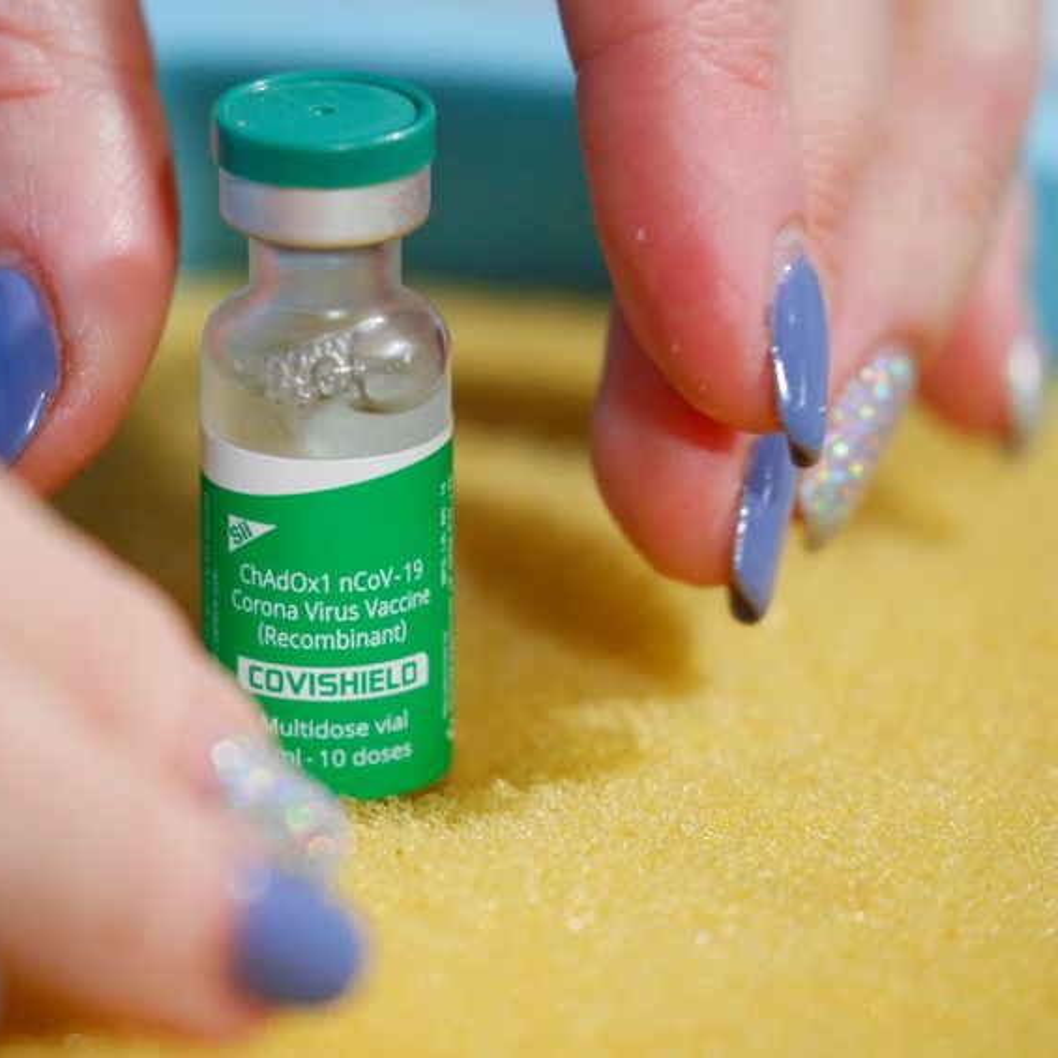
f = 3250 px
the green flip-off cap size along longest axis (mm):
15
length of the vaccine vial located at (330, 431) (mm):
50
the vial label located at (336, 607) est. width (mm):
18
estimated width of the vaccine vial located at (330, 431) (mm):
17
